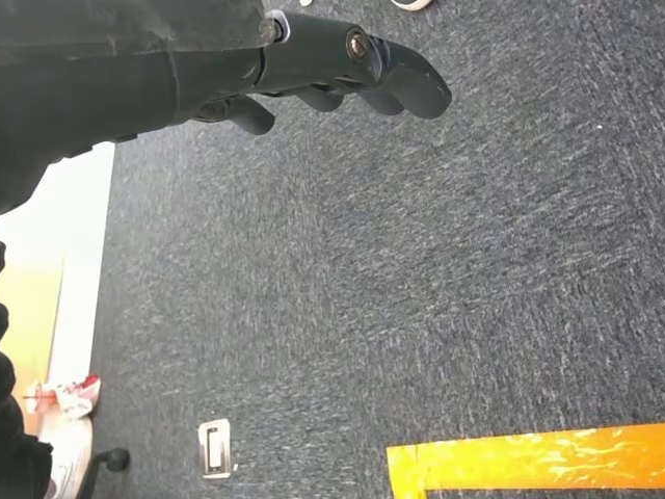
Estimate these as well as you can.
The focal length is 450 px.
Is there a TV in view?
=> no
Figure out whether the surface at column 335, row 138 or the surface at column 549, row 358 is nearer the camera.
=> the surface at column 549, row 358
